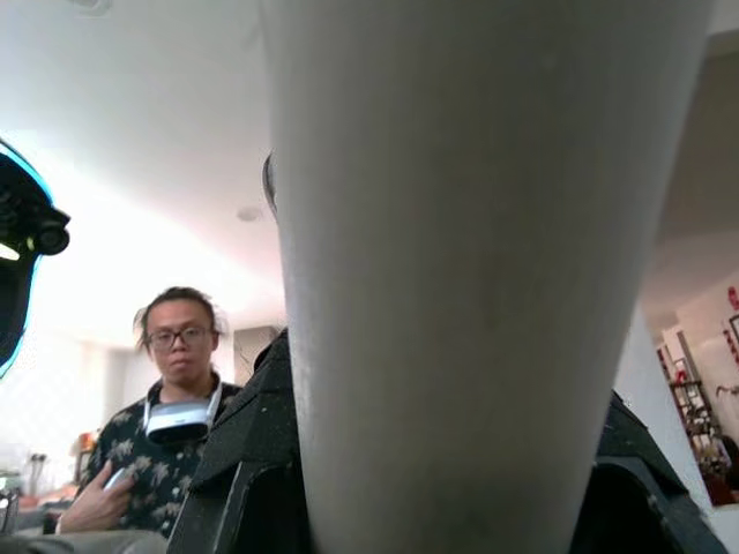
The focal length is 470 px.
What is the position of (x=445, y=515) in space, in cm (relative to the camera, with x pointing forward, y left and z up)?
(5.4, -0.8, -2.8)

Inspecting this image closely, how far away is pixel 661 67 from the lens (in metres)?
0.041

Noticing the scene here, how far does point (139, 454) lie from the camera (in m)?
1.117

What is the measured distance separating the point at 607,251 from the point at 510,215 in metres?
0.011

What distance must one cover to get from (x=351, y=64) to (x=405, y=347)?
2.9 centimetres

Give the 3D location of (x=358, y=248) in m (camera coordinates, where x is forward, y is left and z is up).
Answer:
(0.048, 0.001, 0.003)

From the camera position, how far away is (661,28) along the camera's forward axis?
0.040m

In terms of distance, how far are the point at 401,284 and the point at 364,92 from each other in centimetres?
1.9

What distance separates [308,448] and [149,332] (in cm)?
124.8

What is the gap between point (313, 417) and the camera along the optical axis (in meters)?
0.055

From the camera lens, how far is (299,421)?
0.058m

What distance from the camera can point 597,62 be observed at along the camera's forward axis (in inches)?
1.55

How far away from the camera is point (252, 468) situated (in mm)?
58

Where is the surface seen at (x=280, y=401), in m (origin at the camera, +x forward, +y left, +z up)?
(0.068, 0.014, -0.019)

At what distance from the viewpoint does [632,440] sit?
65 mm

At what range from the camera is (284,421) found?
6.5 cm

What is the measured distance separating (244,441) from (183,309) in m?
1.203
